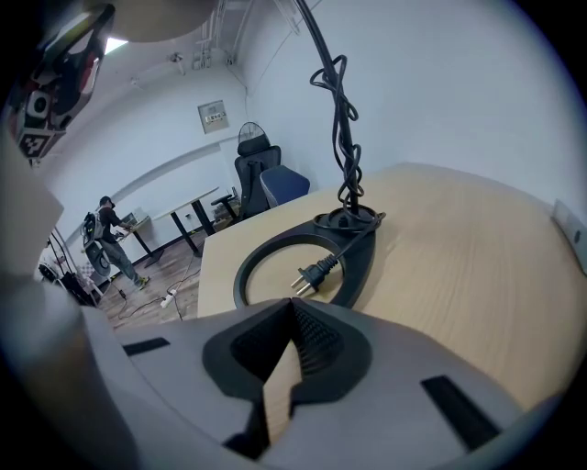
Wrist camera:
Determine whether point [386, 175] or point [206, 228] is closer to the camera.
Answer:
point [386, 175]
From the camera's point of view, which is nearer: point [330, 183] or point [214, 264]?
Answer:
point [214, 264]
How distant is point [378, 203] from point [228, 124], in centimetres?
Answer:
315.9 cm
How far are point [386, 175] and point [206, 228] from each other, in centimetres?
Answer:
203.1 cm
